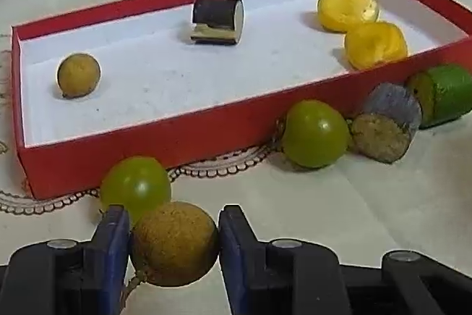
What's the green fruit at pixel (316, 134)'s width? Roughly is fine.
Answer:
About 0.04 m.
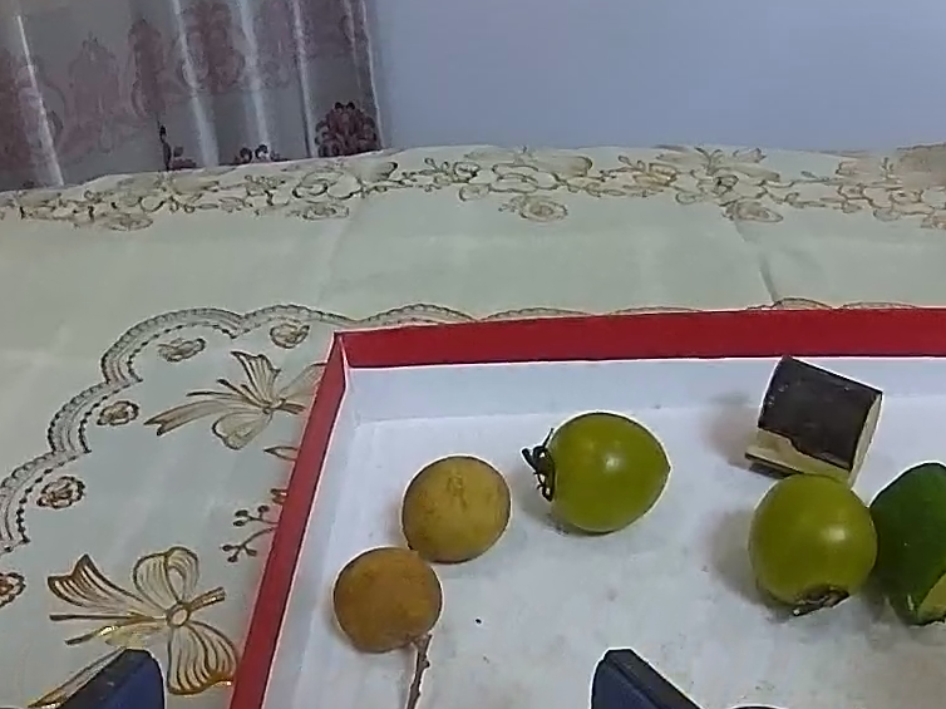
What's the green tomato at pixel (600, 471)'s width? Roughly is fine.
Answer:
About 0.04 m.
